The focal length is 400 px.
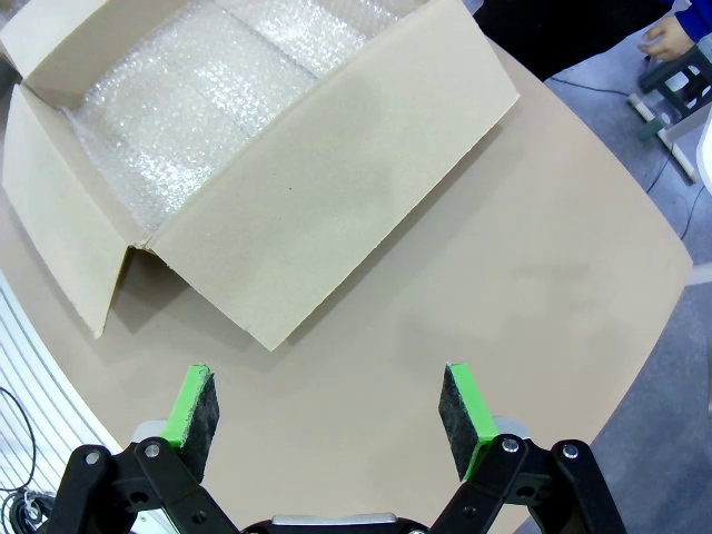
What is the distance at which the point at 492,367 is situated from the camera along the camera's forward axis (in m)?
0.352

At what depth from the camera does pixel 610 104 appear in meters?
1.400

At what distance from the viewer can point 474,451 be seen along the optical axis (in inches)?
3.88

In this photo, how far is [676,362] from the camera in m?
1.240

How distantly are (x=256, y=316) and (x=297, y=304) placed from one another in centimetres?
3.4

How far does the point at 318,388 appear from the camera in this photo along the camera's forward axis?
1.123ft

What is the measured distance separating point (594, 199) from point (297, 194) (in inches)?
12.48

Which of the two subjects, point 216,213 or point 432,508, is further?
point 432,508

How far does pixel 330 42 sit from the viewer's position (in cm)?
36.2

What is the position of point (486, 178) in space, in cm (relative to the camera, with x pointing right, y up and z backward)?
(12.8, 9.4, -37.5)

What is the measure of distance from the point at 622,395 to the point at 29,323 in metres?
0.660

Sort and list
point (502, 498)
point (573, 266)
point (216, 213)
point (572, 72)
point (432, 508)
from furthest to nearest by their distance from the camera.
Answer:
point (572, 72) → point (573, 266) → point (432, 508) → point (216, 213) → point (502, 498)

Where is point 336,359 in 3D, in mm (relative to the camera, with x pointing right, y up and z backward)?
(-18, -75, -346)

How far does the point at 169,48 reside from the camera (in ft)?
1.204

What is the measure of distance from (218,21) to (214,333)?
13.43 inches

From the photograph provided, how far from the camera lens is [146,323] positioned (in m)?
0.342

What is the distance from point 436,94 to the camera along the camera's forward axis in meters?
0.306

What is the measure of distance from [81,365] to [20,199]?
0.577 feet

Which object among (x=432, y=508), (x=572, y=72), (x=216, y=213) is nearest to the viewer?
(x=216, y=213)

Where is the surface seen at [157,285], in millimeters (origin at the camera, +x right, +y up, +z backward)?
(-188, -10, -347)

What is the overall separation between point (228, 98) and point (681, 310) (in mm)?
1757

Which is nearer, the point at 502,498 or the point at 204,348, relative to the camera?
the point at 502,498
